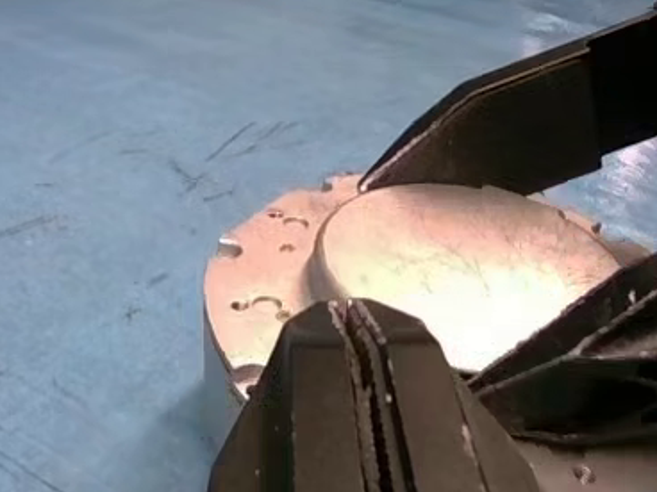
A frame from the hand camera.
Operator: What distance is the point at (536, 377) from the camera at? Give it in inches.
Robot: 3.6 in.
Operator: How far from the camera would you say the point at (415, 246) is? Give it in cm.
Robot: 12.3 cm.
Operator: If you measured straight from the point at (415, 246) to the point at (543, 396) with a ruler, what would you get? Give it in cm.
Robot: 3.8 cm.
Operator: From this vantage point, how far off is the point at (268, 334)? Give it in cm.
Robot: 11.3 cm.
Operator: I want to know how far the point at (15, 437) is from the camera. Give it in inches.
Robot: 5.0 in.
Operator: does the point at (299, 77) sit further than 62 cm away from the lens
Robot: No.
